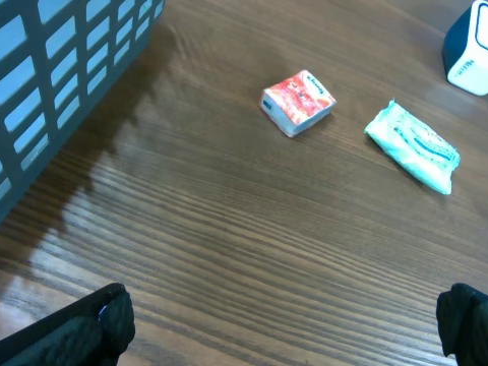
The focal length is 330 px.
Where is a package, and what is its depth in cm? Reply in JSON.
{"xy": [408, 140], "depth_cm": 38.6}
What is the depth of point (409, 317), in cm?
31.1
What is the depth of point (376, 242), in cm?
33.8
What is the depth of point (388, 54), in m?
0.52
